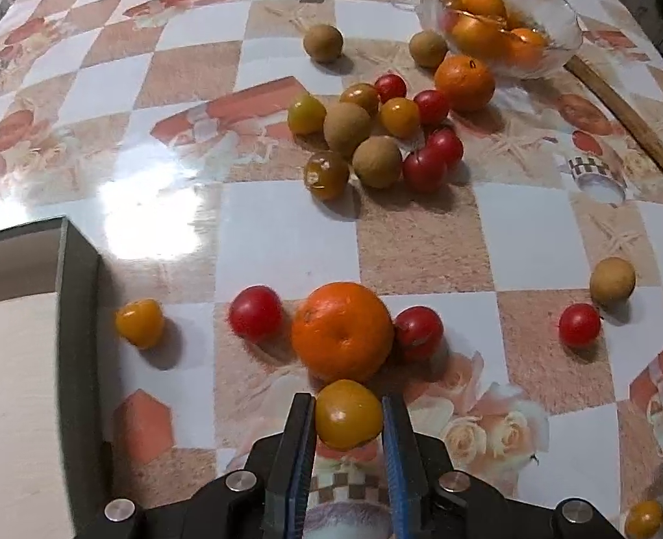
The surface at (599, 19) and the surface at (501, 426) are 44.8cm apart.
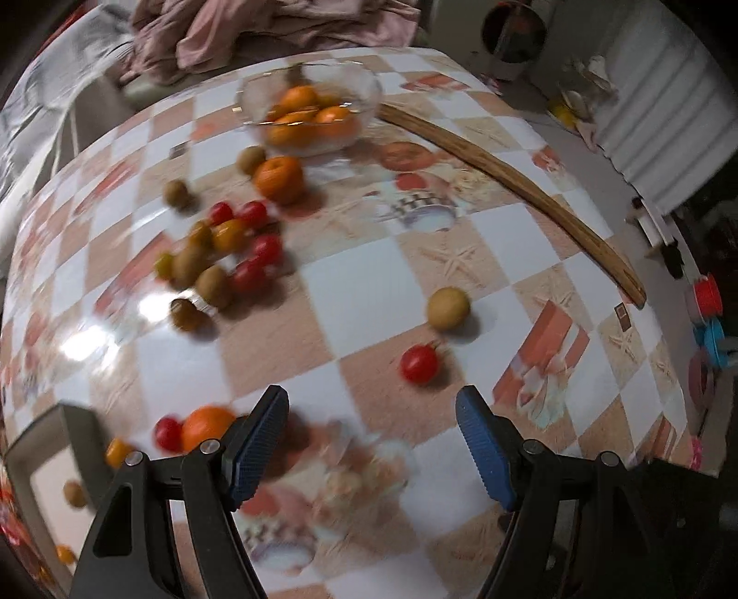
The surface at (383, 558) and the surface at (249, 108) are 34.4cm apart.
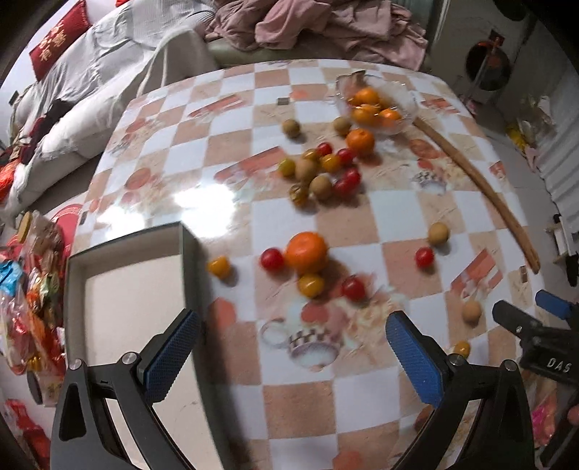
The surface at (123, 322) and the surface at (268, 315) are 17.4cm apart.
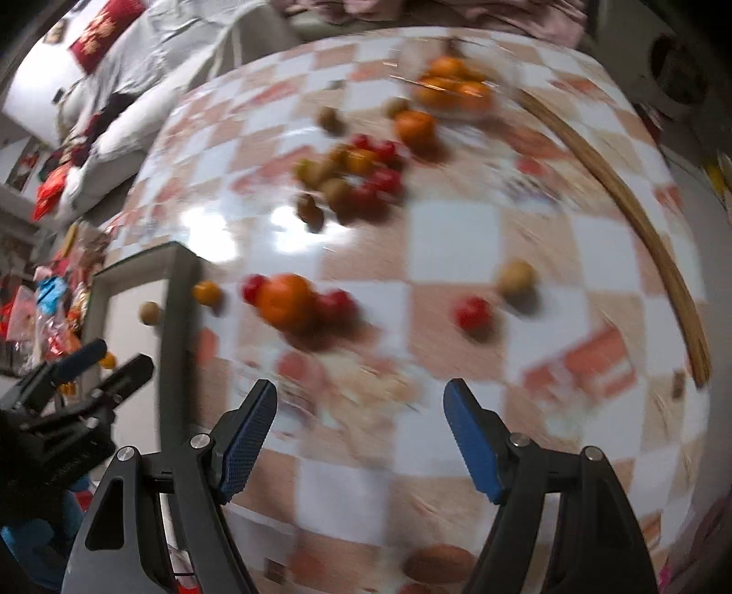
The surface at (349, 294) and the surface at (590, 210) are 20.6cm apart.
